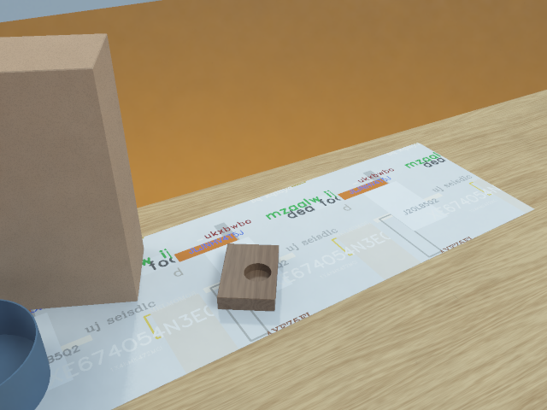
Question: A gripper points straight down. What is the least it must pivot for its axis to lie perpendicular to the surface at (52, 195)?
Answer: approx. 90 degrees

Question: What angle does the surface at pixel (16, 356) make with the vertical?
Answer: approx. 90 degrees

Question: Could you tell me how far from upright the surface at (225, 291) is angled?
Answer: approx. 90 degrees

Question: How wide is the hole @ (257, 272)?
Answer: approx. 2.9 centimetres

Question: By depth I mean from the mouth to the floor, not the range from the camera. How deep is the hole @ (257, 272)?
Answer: approx. 1.0 centimetres

